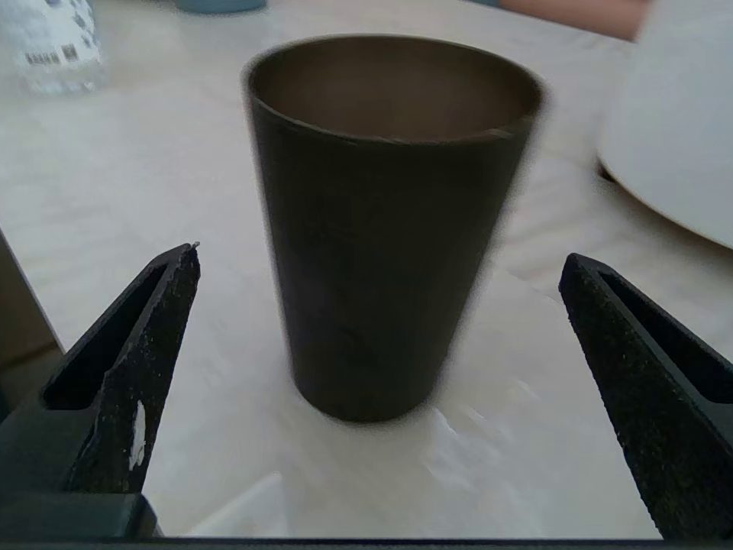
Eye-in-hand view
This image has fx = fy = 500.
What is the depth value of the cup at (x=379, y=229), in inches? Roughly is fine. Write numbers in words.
five inches
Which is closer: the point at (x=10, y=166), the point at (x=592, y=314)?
the point at (x=592, y=314)
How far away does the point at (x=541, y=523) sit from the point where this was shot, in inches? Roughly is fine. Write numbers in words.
seven inches
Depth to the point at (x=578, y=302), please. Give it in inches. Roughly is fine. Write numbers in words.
five inches
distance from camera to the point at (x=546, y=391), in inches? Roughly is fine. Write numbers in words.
eight inches
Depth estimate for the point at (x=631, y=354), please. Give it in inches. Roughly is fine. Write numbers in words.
four inches
